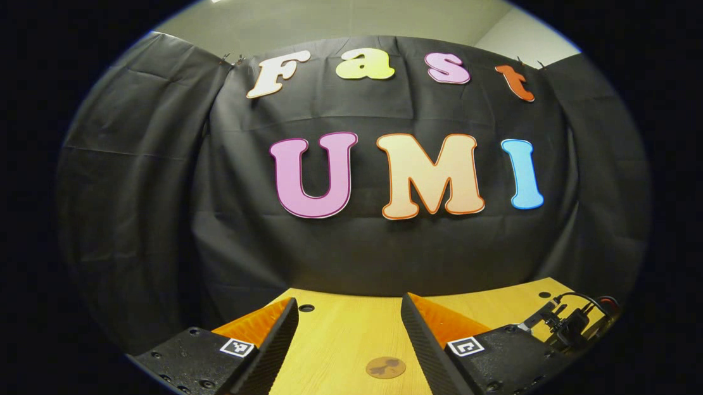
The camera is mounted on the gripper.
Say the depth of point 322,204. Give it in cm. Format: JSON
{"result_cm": 62.3}
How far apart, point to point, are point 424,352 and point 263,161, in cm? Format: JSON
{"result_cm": 72.4}
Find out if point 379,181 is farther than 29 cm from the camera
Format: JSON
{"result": true}
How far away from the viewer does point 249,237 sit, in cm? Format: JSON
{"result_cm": 65.5}
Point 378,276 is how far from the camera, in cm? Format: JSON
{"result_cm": 60.5}
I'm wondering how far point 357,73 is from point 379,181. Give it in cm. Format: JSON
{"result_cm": 54.7}
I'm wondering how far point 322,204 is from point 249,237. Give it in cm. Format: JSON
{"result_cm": 31.3}
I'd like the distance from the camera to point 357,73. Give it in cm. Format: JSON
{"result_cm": 69.8}
